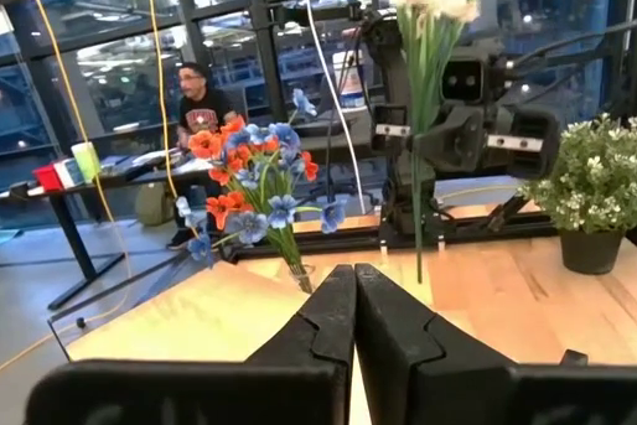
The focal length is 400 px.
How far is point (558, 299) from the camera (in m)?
0.563
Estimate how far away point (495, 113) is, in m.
0.391
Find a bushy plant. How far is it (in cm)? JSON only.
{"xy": [611, 185], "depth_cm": 51.0}
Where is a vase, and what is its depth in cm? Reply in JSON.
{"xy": [589, 249], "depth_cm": 57.3}
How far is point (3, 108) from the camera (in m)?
3.516
